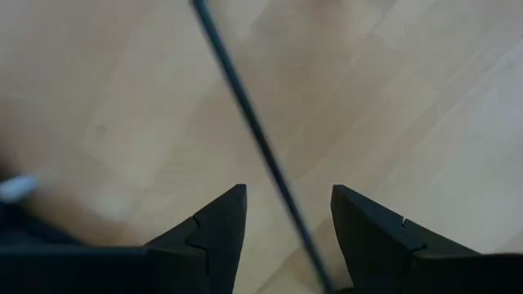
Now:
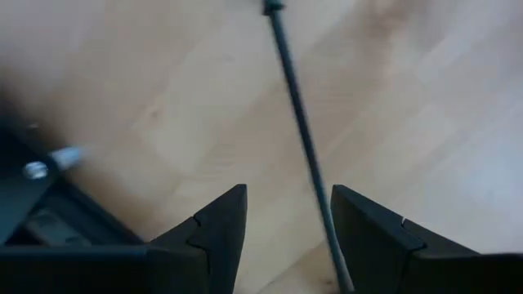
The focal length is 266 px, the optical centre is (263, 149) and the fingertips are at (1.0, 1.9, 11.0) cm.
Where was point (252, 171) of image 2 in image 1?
[214, 177]
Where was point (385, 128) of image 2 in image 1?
[355, 107]
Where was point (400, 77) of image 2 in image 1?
[363, 42]
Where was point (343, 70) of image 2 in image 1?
[294, 47]
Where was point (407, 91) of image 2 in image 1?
[373, 56]
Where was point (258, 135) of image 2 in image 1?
[212, 137]
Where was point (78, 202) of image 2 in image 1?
[39, 233]
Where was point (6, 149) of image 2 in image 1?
out of view
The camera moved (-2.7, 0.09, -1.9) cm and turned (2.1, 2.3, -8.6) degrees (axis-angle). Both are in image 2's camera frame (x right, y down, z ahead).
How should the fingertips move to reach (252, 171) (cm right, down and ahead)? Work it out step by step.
Same point in image 1: (214, 177)
Lens distortion: small
Without the rotation = (214, 177) rotated by (-2.1, -2.3, 8.6) degrees = (198, 179)
Parallax in x = 198 - 252 = -54 px
Pixels from centre = 198 - 263 = -65 px
Depth = (focal length * move right - pixels from centre * move ahead) / parallax = (266 * (-2.7) - (-65) * (-1.9)) / (-54) = (-718.2 - 123.5) / (-54) = -841.7 / (-54) = 15.6 cm
Right of the camera = (x - centre x) * depth / focal length = (252 - 263) * 15.6 / 266 = -0.6 cm
Down from the camera = (y - centre y) * depth / focal length = (171 - 149) * 15.6 / 266 = 1.3 cm
Offset = (right, down, depth) - fingertips = (-0.6, 1.3, 15.6) - (1.0, 1.9, 11.0) = (-1.6, -0.6, 4.6) cm
Is that point where the fingertips would close? no
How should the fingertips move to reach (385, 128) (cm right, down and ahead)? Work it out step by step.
Same point in image 1: (355, 107)
Lens distortion: small
Without the rotation = (355, 107) rotated by (-2.1, -2.3, 8.6) degrees = (347, 131)
Parallax in x = 347 - 385 = -38 px
Pixels from centre = 347 - 263 = 84 px
Depth = (focal length * move right - pixels from centre * move ahead) / parallax = (266 * (-2.7) - 84 * (-1.9)) / (-38) = (-718.2 - (-159.6)) / (-38) = -558.6 / (-38) = 14.7 cm
Right of the camera = (x - centre x) * depth / focal length = (385 - 263) * 14.7 / 266 = 6.7 cm
Down from the camera = (y - centre y) * depth / focal length = (128 - 149) * 14.7 / 266 = -1.2 cm
Offset = (right, down, depth) - fingertips = (6.7, -1.2, 14.7) - (1.0, 1.9, 11.0) = (5.7, -3.1, 3.7) cm
Is that point where the fingertips would close? no
